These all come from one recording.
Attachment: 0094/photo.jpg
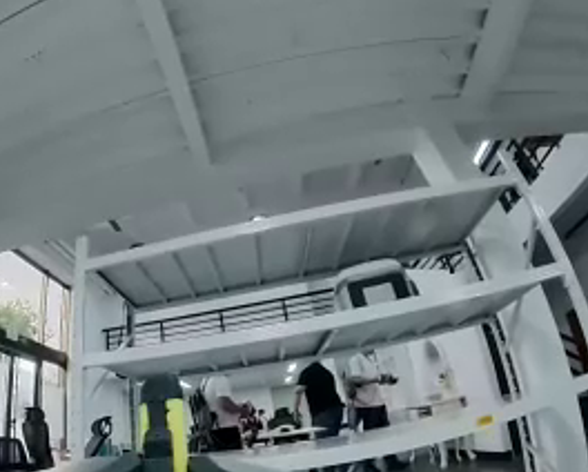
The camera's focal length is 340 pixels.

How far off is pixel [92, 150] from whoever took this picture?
Pixel [92, 150] sits about 1.86 m away.
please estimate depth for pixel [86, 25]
The camera is 1.28 m from pixel [86, 25].
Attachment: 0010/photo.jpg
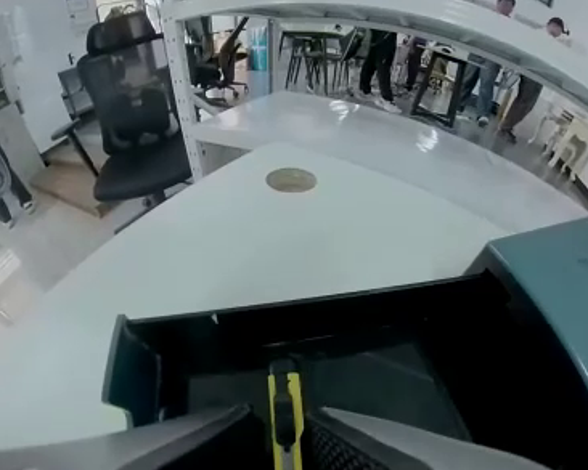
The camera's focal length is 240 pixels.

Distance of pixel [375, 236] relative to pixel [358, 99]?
About 2.94 m.
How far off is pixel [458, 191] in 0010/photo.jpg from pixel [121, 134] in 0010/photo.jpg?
Straight line: 1.52 m.
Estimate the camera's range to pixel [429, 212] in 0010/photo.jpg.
The camera is 0.27 m from pixel [429, 212] in 0010/photo.jpg.
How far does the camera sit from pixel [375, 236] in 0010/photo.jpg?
Roughly 0.23 m from the viewpoint.
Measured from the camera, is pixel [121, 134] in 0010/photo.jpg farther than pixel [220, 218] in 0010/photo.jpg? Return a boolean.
true
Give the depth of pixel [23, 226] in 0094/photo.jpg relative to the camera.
1.87 m or so.
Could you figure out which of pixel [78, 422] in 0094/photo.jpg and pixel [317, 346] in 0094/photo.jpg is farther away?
Pixel [317, 346] in 0094/photo.jpg sits farther back.
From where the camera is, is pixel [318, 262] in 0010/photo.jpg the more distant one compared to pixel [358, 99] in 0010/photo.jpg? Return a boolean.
false
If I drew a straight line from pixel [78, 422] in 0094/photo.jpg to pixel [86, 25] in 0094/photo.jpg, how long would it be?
They're about 1.73 m apart.
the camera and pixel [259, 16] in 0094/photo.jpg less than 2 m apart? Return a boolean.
true
